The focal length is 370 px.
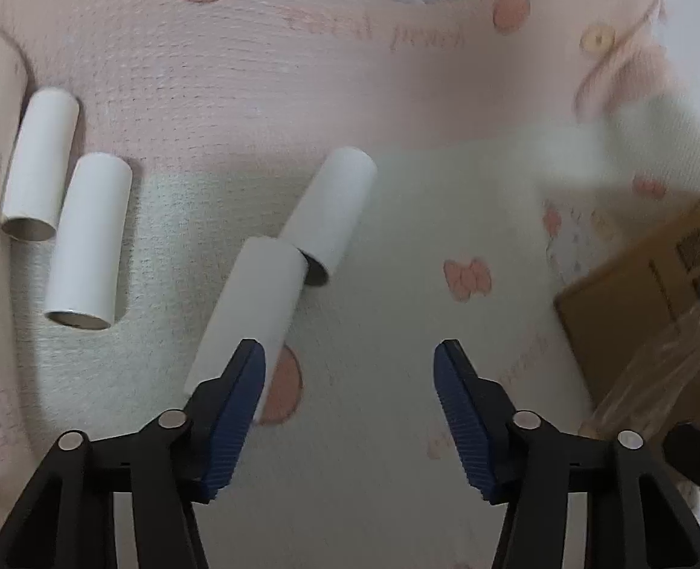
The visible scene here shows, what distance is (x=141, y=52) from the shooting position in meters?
0.183

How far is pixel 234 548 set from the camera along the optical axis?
0.495ft

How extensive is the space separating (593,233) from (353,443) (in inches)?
18.36

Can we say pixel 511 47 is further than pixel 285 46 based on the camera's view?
Yes

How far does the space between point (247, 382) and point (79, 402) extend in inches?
4.76

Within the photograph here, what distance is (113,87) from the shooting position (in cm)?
18.6

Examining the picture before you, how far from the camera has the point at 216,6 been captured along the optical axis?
192 millimetres

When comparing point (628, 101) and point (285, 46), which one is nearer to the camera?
point (285, 46)

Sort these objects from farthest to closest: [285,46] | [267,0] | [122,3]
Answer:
[285,46]
[267,0]
[122,3]

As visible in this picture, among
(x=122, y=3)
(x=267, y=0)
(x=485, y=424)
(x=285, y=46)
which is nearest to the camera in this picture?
(x=485, y=424)

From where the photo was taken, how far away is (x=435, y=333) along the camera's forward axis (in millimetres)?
268

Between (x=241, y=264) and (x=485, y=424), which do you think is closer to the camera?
(x=485, y=424)

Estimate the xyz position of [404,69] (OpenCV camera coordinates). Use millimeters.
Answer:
(57, -223, 338)

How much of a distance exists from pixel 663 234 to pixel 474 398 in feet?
0.879

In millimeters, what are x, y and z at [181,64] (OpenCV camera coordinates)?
(-120, -151, 206)

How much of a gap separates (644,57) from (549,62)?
0.565ft

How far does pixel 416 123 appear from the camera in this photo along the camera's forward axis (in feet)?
1.196

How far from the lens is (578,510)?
0.249 m

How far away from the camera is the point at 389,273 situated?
0.272 metres

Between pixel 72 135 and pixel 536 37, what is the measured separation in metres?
0.556

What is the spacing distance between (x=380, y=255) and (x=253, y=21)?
0.205 metres

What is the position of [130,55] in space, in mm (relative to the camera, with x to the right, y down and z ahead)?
(-148, -148, 180)

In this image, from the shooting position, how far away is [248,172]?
0.820 feet
